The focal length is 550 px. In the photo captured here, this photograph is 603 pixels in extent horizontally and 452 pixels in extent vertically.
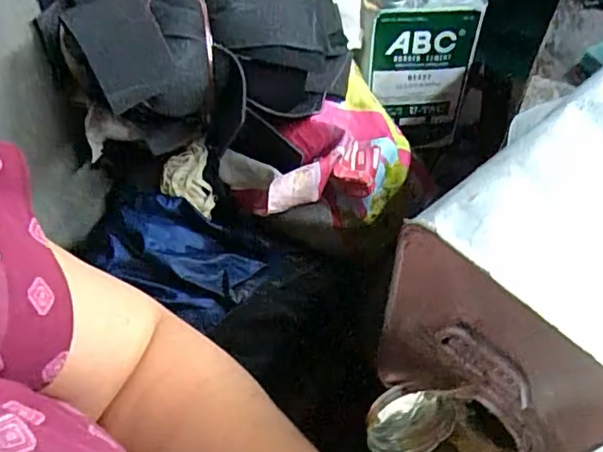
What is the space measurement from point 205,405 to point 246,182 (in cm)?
38.2

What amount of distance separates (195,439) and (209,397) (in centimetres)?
2.3

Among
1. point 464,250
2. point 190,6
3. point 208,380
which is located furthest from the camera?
point 190,6

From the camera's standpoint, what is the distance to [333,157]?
1.807ft

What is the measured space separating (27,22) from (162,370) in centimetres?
43.2

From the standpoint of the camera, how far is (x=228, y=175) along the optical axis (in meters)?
0.651

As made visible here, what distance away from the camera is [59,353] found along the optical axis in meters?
0.248

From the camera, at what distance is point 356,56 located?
735 mm

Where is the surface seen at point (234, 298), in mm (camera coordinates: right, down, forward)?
(-61, 69, 517)

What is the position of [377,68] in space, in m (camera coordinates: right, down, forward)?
(0.103, -0.201, 0.734)

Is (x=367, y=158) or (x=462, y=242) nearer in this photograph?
(x=462, y=242)

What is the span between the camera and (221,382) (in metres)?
0.297

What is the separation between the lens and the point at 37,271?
0.237 meters

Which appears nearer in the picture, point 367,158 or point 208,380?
point 208,380

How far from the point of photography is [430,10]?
697 millimetres

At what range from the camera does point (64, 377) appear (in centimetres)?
25.7

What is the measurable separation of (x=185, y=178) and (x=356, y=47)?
26.8 centimetres

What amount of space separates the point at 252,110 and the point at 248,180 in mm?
91

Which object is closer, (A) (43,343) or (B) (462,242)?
(B) (462,242)

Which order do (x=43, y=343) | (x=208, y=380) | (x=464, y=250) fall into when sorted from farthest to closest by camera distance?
(x=208, y=380), (x=43, y=343), (x=464, y=250)

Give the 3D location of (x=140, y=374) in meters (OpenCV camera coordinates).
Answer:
(-0.086, 0.081, 0.301)

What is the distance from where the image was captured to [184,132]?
0.639m

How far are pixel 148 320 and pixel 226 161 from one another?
346mm
